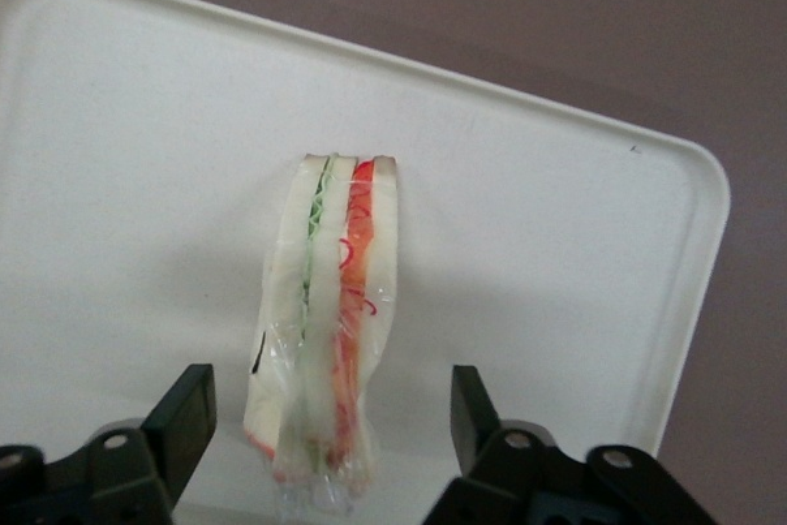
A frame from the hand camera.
[request] Hand frame: the cream tray at [110, 160]'s up/down offset from the tool axis? Reply in plain English.
[reply] Aligning the fingers with the cream tray at [110, 160], as seen in the wrist camera, takes a vertical move of 2.6 inches up.
[request] Hand frame: the sandwich at [331, 289]'s up/down offset from the tool axis? Reply in plain English.
[reply] Aligning the fingers with the sandwich at [331, 289], as seen in the wrist camera, takes a vertical move of 0.8 inches up.
[request] What is the remaining forward travel for the fingers to reach the sandwich at [331, 289]? Reply in plain English.
[reply] Along where the gripper points, the separation between its tips and the sandwich at [331, 289] is 1.3 inches.
[request] How much left-right adjustment before the fingers are lined up with the cream tray at [110, 160]? Reply in plain English.
[reply] Centering the tool tip on the cream tray at [110, 160] calls for a sideways translation of 4.4 inches to the left.
